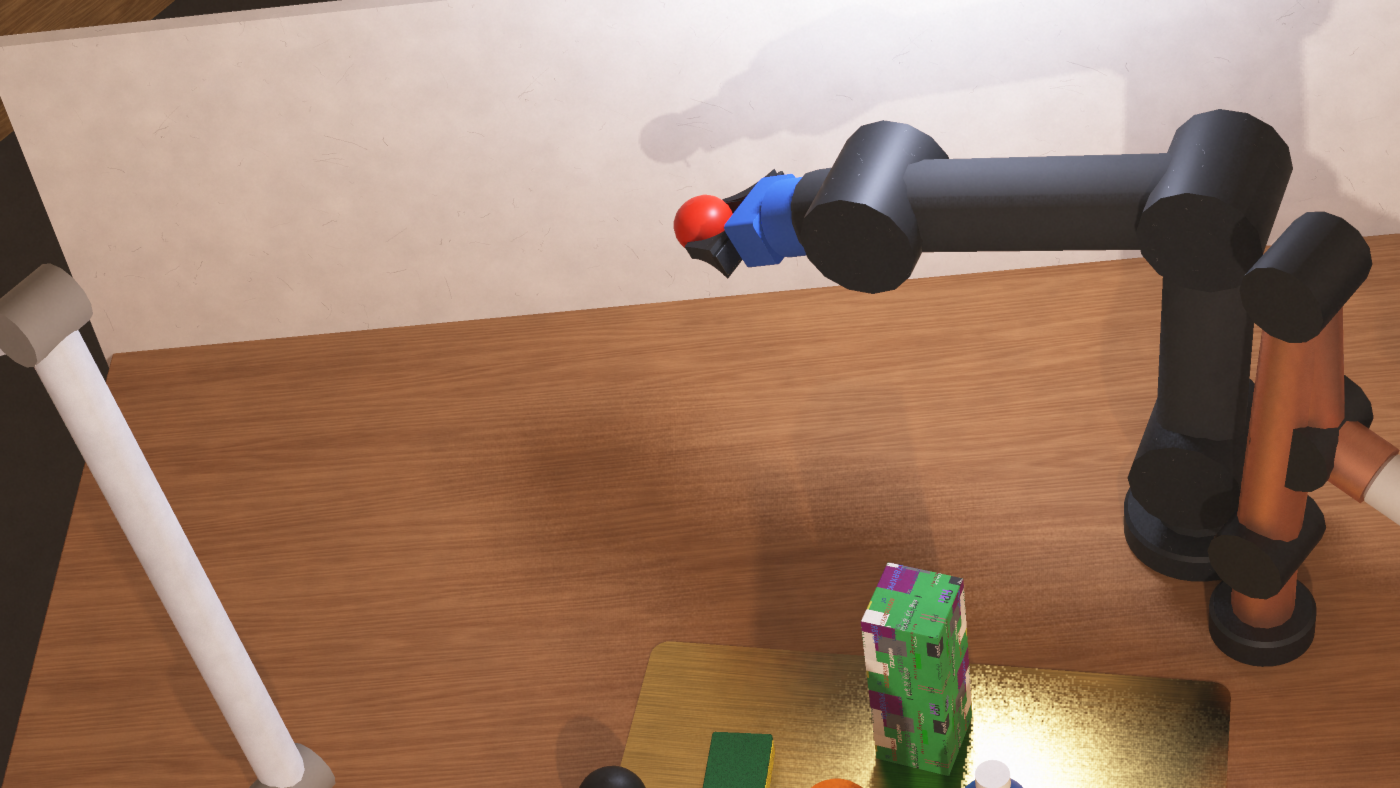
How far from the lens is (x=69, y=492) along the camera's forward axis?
3574mm

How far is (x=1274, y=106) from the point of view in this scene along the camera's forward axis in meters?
2.529

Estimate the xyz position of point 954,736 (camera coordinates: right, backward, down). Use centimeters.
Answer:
(23.2, -218.2, 31.3)

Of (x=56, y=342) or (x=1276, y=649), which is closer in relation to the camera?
(x=56, y=342)

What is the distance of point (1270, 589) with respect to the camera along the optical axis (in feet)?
7.087

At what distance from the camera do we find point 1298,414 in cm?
202.6

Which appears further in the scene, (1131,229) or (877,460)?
(877,460)

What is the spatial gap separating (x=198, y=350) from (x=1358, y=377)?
1292 millimetres

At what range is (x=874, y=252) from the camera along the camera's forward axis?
2151 mm

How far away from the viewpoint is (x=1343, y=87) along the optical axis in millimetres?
2512

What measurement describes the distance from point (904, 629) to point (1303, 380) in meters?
0.398

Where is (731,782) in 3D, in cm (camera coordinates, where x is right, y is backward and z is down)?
(2.9, -218.2, 35.5)

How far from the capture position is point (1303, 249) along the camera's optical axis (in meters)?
1.919

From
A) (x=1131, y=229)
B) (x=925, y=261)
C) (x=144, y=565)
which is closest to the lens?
(x=144, y=565)

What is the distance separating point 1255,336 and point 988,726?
59.6 centimetres

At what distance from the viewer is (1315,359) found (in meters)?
1.980

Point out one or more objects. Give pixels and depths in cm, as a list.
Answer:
- box (918, 667): 209.5 cm

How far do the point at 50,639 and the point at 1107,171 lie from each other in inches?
46.28
